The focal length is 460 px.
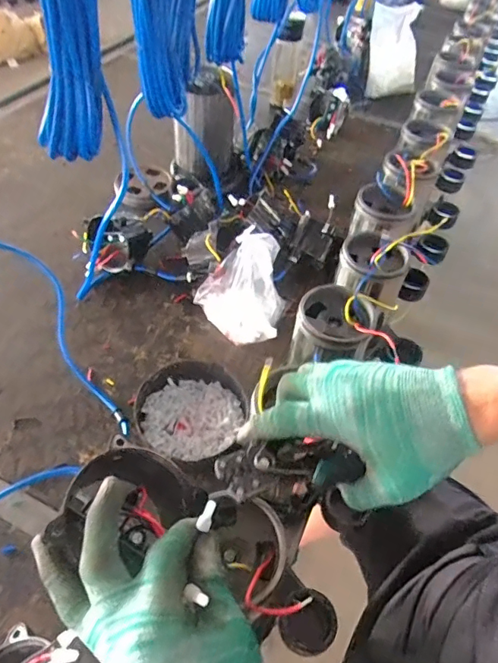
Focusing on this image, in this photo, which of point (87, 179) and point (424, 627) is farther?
point (87, 179)

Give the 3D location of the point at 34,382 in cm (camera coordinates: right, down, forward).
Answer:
(-30.1, 7.2, 64.9)

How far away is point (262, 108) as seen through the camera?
1.31 meters

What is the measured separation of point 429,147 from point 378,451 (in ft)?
2.11

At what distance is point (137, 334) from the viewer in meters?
0.72

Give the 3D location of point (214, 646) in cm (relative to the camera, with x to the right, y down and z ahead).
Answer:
(-1.9, 17.8, 26.1)

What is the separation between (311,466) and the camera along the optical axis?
0.34 metres

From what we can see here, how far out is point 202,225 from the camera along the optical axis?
2.687ft

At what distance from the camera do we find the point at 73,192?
93.8cm

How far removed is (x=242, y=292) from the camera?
2.359 feet

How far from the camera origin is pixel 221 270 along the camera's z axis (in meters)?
0.72

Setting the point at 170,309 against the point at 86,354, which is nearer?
the point at 86,354

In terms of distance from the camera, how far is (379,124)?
3.877 feet

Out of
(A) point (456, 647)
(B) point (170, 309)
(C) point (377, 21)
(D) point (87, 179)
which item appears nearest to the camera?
(A) point (456, 647)

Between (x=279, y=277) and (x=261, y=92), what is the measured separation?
74.4 cm

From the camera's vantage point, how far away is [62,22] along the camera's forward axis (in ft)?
1.35

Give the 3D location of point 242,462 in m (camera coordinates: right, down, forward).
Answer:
(-0.005, 0.094, 0.334)

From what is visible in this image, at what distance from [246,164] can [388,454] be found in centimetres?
78.2

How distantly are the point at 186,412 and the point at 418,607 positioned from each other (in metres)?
0.35

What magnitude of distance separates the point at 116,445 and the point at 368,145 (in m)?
1.04

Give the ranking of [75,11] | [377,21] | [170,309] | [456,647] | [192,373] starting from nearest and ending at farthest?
1. [456,647]
2. [75,11]
3. [192,373]
4. [170,309]
5. [377,21]

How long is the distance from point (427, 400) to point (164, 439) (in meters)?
0.37
